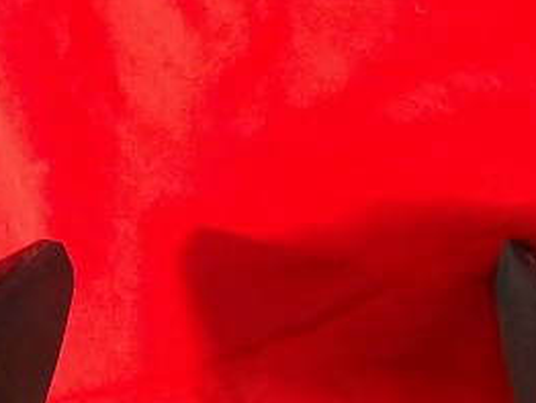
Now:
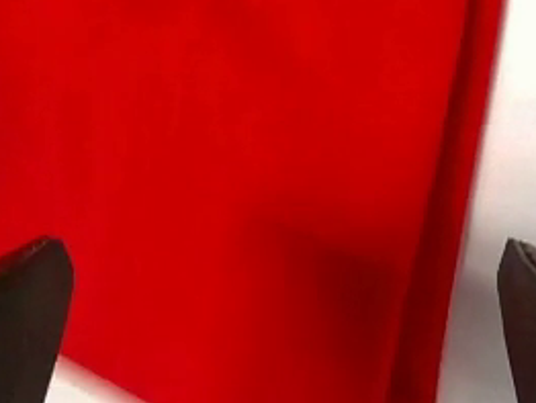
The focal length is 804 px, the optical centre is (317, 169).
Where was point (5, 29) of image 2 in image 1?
out of view
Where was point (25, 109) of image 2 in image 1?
out of view
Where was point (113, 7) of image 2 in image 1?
out of view
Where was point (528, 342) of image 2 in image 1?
on the gripper
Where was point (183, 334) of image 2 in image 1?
out of view
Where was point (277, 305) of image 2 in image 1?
out of view
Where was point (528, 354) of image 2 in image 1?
on the gripper
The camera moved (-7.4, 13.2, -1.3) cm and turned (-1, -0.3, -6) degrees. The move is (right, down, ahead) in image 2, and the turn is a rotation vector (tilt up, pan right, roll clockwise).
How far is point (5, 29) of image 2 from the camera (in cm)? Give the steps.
Same point in image 1: out of view, so can't triangulate
Estimated depth ~ 28.4 cm
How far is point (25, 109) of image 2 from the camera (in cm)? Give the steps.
Same point in image 1: out of view, so can't triangulate
Estimated depth ~ 28.6 cm
